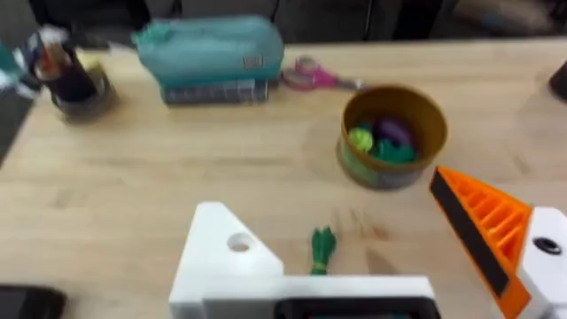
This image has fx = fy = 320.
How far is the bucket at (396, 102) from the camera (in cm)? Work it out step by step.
Physical span ≈ 14.9 cm
Edge pixels: (383, 188), (401, 86)
Span in the image = √((401 - 383)² + (188 - 86)²) = 104 px
Distance from the camera = focal length × physical span / span in the image = 320 × 14.9 / 104 = 45.8 cm
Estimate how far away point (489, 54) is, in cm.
62.0
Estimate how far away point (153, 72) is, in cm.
54.1
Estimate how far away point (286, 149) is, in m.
0.53
